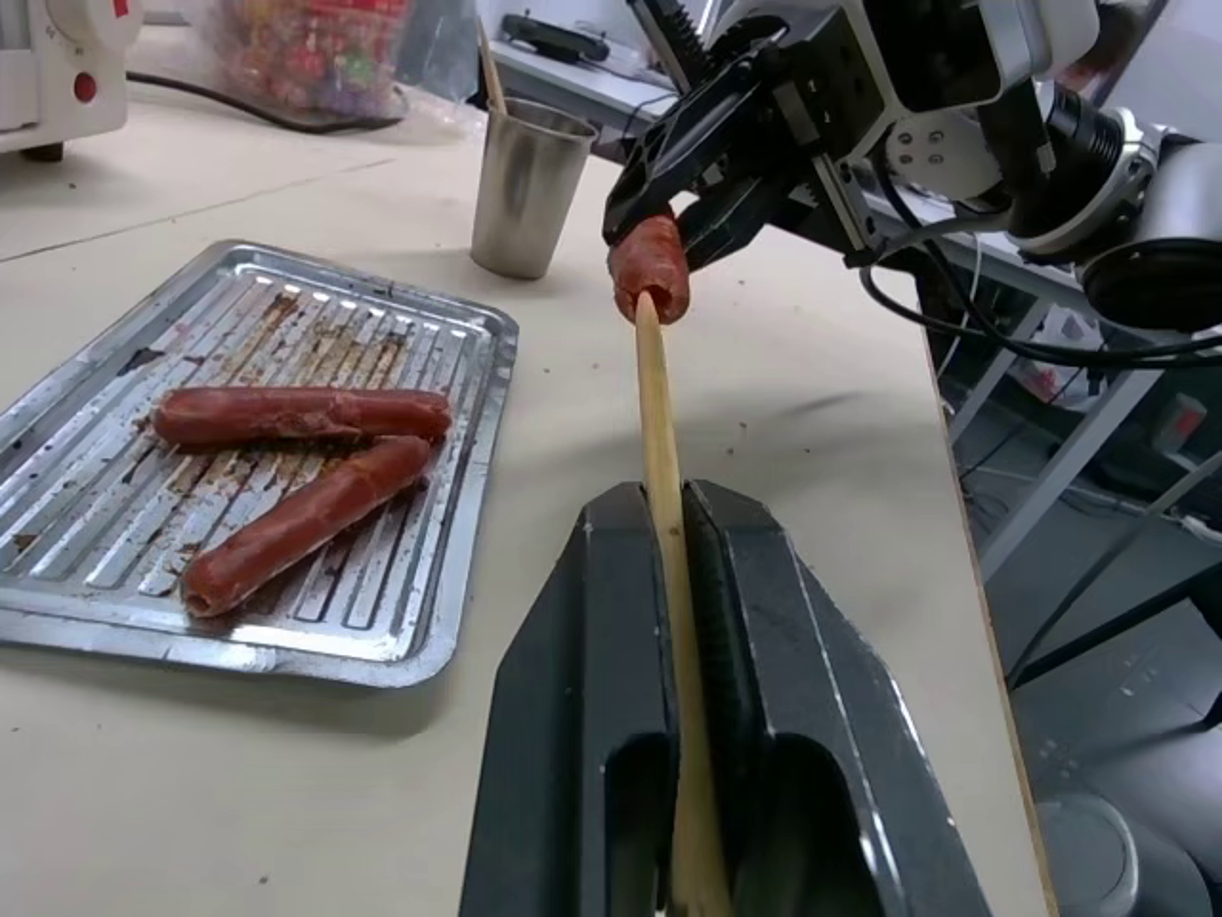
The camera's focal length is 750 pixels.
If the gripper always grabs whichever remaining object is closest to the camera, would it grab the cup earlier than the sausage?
No.
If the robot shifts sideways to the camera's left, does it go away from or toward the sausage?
Toward.
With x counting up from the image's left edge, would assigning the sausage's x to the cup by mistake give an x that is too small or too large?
Too small.
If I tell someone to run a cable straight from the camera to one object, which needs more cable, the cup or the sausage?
The cup.
